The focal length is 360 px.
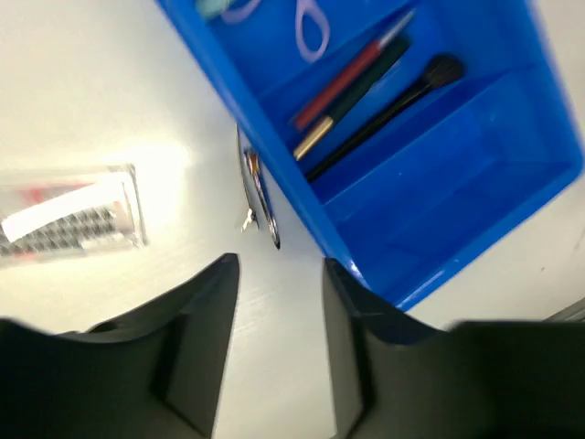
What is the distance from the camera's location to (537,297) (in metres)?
0.383

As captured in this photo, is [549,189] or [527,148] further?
[527,148]

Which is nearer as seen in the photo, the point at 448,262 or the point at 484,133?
the point at 448,262

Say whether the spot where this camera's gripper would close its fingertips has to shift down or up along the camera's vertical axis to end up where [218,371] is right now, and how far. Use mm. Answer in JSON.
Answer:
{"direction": "down", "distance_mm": 34}

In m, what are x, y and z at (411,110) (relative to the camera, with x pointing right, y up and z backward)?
(0.102, 0.097, -0.307)

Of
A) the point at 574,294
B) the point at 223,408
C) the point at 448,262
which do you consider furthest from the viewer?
the point at 574,294

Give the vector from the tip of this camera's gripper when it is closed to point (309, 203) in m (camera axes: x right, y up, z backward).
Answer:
(0.016, 0.028, -0.069)

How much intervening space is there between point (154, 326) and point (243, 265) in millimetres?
227

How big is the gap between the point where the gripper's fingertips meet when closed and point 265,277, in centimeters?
16.1

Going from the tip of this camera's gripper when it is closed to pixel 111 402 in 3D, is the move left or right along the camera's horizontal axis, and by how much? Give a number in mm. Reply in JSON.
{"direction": "left", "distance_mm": 23}

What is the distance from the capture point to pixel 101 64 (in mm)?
250

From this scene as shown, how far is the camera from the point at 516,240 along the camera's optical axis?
362mm

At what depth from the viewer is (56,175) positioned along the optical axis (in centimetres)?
25.6

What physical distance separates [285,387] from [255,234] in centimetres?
14.8

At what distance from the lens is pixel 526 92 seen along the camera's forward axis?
0.859ft

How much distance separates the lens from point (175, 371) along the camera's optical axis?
0.260 feet

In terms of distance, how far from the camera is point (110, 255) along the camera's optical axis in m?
0.274

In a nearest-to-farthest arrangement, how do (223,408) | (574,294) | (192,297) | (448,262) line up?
(192,297)
(448,262)
(223,408)
(574,294)

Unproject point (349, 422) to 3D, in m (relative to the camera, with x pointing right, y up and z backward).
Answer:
(0.014, -0.049, -0.088)

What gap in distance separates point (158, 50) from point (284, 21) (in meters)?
0.096

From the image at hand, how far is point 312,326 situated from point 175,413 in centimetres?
25.5

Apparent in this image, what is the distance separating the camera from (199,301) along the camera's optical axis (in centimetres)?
9.7

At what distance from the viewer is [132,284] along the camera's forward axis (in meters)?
0.282

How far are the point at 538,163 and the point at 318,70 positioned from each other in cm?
19.3

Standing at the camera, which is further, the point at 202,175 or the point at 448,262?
the point at 202,175

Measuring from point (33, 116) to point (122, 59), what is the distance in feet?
0.238

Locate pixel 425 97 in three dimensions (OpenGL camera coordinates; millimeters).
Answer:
(115, 108, -308)
